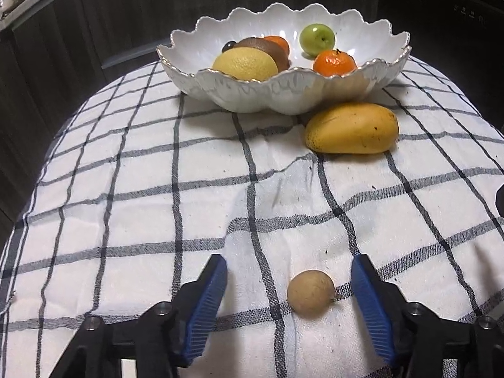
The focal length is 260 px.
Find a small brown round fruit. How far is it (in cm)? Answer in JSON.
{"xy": [311, 292], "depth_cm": 11.1}
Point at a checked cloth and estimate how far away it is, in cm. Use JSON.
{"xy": [166, 203], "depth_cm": 17.3}
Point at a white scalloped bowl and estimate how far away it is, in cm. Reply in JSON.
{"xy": [282, 93], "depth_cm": 17.7}
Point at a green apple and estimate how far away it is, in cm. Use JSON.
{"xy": [316, 39], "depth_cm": 29.0}
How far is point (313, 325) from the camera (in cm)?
11.8
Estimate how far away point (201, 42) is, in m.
0.294
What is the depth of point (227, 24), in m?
0.319
